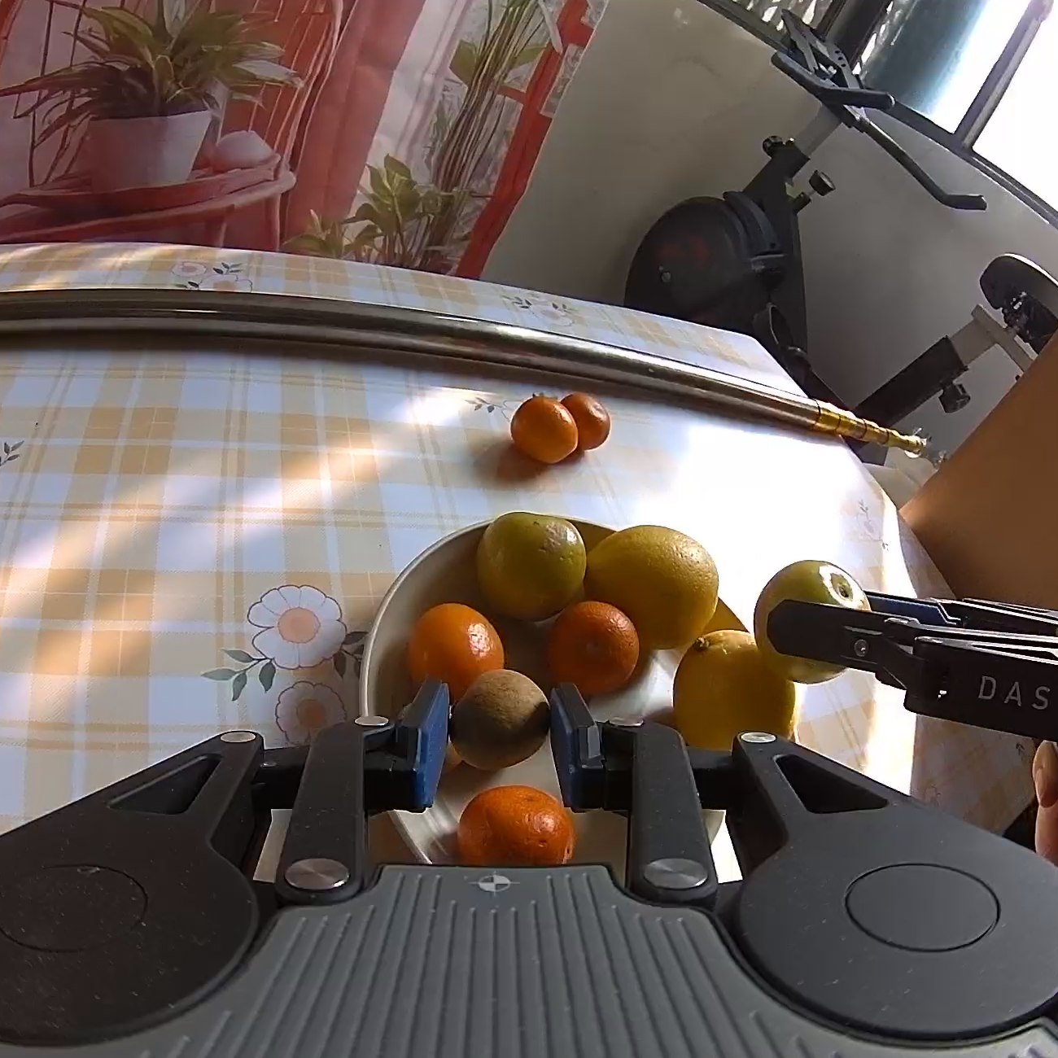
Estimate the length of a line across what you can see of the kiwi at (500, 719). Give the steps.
Real span ≈ 2.6 cm
Endpoints: (462, 758), (536, 685)
Span in the image = √((536 − 462)² + (758 − 685)²) = 104 px
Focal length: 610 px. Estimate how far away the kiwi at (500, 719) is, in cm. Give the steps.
Distance = focal length × real span / span in the image = 610 × 2.6 / 104 = 15.2 cm
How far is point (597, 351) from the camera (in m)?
0.416
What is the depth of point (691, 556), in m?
0.258
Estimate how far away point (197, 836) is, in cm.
6.3
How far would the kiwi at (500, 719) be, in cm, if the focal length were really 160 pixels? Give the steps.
Distance = focal length × real span / span in the image = 160 × 2.6 / 104 = 4.0 cm
